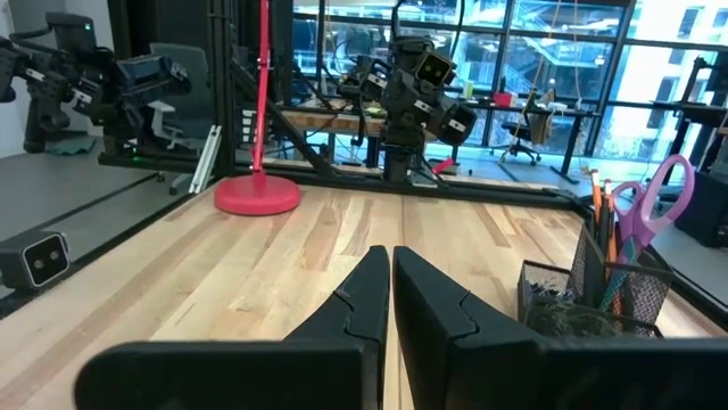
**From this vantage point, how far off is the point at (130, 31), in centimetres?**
Around 318.0 cm.

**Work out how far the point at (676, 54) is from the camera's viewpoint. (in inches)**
I'd estimate 143.9 in.

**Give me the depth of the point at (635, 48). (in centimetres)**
Estimated at 371.9 cm.

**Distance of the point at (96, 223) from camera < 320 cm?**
Yes

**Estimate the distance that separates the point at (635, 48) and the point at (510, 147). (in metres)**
Just about 1.522 m.

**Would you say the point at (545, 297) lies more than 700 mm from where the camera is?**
No

